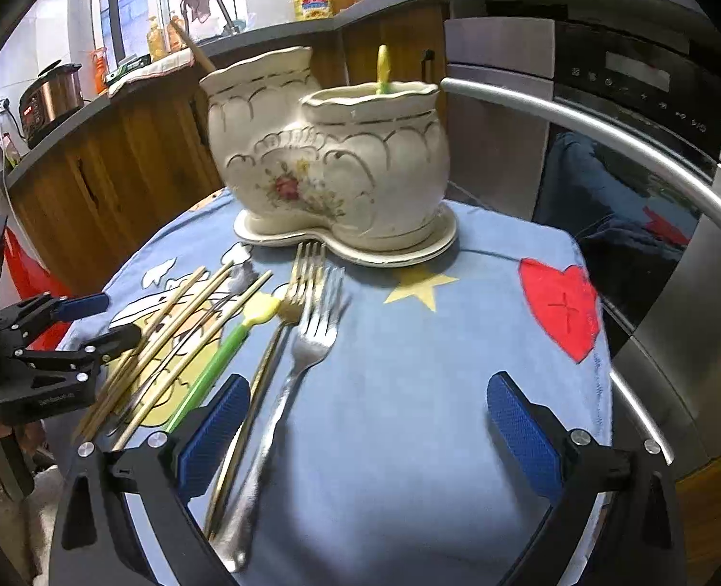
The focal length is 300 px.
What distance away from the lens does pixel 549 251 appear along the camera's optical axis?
199 millimetres

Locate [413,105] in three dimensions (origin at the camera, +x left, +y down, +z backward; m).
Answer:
(-0.026, -0.094, -0.125)

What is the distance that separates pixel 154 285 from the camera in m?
0.23

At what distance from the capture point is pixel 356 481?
0.11 metres

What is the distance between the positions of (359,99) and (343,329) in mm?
126

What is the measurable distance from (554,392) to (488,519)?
0.242 ft

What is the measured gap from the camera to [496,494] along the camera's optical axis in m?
0.10

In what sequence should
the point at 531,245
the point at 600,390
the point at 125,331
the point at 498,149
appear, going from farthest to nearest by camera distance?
the point at 498,149, the point at 531,245, the point at 125,331, the point at 600,390

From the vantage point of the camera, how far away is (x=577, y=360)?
0.438 ft

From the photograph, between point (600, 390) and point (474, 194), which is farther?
point (474, 194)

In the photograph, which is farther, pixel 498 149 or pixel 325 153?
pixel 498 149

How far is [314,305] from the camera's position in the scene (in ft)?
0.62

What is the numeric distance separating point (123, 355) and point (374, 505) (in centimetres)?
20.9

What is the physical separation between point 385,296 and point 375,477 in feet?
0.36

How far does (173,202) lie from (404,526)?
930 millimetres

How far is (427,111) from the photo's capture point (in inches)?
5.31

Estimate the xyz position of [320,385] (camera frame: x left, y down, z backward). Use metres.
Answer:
(0.021, 0.048, -0.148)

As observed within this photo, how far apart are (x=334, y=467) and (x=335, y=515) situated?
2.3cm

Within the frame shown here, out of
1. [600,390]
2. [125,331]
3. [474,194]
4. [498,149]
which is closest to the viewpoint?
[600,390]

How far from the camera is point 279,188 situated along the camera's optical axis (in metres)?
0.18

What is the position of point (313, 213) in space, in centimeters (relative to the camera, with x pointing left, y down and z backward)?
(3.3, -5.5, -19.7)

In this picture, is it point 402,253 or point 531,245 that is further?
point 531,245

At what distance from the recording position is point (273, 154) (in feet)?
0.53
